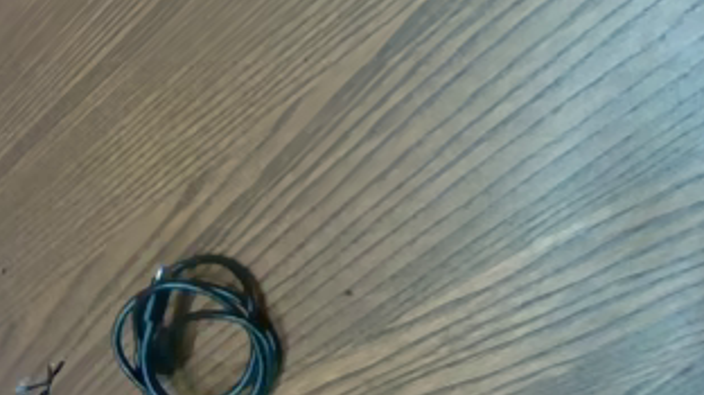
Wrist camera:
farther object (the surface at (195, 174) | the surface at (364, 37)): the surface at (195, 174)
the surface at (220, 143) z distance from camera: 39.5 centimeters
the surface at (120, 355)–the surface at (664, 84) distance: 30.4 centimeters
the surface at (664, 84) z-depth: 28.5 centimeters
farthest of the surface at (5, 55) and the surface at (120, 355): the surface at (5, 55)
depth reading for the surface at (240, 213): 39.3 centimeters
